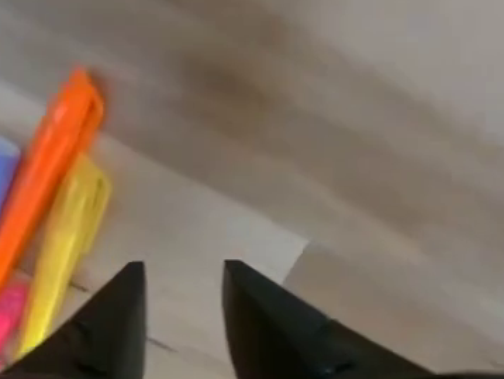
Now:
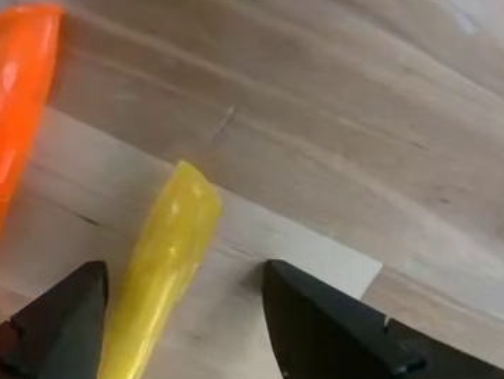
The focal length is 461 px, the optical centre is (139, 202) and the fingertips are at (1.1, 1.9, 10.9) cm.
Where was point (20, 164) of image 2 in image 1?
[63, 169]
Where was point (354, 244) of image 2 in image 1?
[288, 226]
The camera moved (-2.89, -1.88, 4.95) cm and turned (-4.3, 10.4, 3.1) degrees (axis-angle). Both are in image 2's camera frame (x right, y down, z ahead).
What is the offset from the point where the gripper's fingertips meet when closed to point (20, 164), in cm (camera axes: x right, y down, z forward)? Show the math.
Same point in image 1: (63, 169)
Lens distortion: small
With the camera's turn undone = (63, 169) rotated by (4.3, -10.4, -3.1) degrees = (-30, 138)
Parallax in x = -30 - 20 = -50 px
Pixels from centre = -30 - 139 = -169 px
Depth = (focal length × move right - pixels from centre × move ahead) / parallax = (461 × (-2.89) - (-169) × 4.95) / (-50) = (-1332.29 - (-836.55)) / (-50) = -495.74 / (-50) = 9.9 cm
Right of the camera = (x - centre x) × depth / focal length = (20 - 139) × 9.9 / 461 = -2.6 cm
Down from the camera = (y - centre y) × depth / focal length = (164 - 202) × 9.9 / 461 = -0.8 cm
Offset = (right, down, depth) - fingertips = (-2.6, -0.8, 9.9) - (1.1, 1.9, 10.9) = (-3.7, -2.7, -1.0) cm
Between the fingers? no
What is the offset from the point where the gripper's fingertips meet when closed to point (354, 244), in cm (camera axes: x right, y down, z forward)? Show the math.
Same point in image 1: (288, 226)
Lens distortion: small
With the camera's turn undone = (288, 226) rotated by (4.3, -10.4, -3.1) degrees = (200, 185)
Parallax in x = 200 - 354 = -154 px
Pixels from centre = 200 - 139 = 61 px
Depth = (focal length × move right - pixels from centre × move ahead) / parallax = (461 × (-2.89) - 61 × 4.95) / (-154) = (-1332.29 - 301.95) / (-154) = -1634.24 / (-154) = 10.6 cm
Right of the camera = (x - centre x) × depth / focal length = (354 - 139) × 10.6 / 461 = 4.9 cm
Down from the camera = (y - centre y) × depth / focal length = (244 - 202) × 10.6 / 461 = 1.0 cm
Offset = (right, down, depth) - fingertips = (4.9, 1.0, 10.6) - (1.1, 1.9, 10.9) = (3.8, -0.9, -0.3) cm
Between the fingers? maybe
